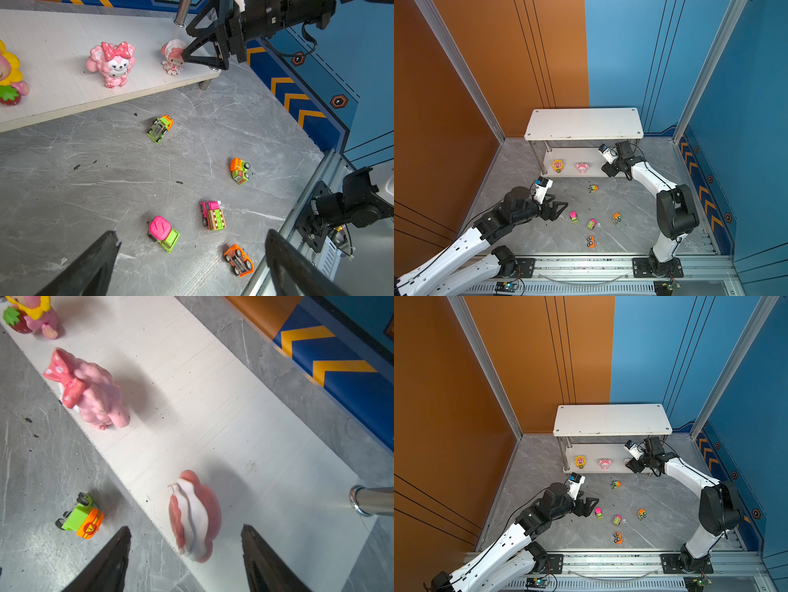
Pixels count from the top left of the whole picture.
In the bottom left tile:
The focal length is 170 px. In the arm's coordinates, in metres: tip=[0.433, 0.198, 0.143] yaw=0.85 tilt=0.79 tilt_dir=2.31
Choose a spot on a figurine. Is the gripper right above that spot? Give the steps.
Figurine: at (193, 516)
Going straight down, the gripper lands at: (182, 530)
Gap right in the image: about 0.006 m
Gap up in the image: about 0.008 m
Image right, in the arm's axes = (cos(yaw), sin(yaw)) = (cos(0.85), sin(0.85)) = (0.660, 0.751)
Image up, in the arm's axes = (-sin(yaw), cos(yaw)) = (-0.751, 0.660)
Move = gap right * image right + gap up * image up = 0.006 * (0.660, 0.751) + 0.008 * (-0.751, 0.660) = (-0.002, 0.010) m
Target = tip + move = (0.433, 0.198) + (-0.002, 0.010) = (0.431, 0.208) m
Distance to move = sqrt((-0.002)^2 + 0.010^2) = 0.010 m
Lined up (within 0.02 m)? 0.010 < 0.02, so yes
